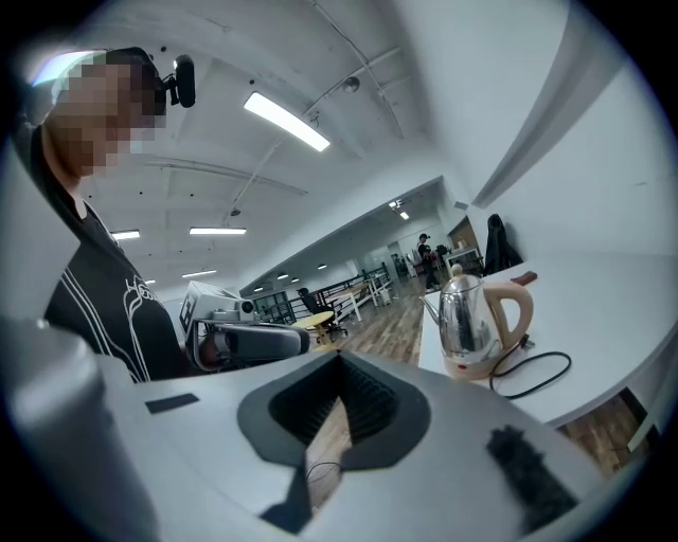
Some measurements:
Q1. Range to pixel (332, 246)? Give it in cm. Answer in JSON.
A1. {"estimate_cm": 516.9}

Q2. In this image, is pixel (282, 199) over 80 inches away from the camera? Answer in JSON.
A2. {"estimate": true}

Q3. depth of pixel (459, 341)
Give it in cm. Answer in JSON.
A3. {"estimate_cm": 25.2}

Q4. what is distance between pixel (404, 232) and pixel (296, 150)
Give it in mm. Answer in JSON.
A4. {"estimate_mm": 3743}

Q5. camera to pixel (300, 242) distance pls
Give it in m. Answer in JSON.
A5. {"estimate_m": 3.738}

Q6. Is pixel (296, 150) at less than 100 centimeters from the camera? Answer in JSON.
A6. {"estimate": false}

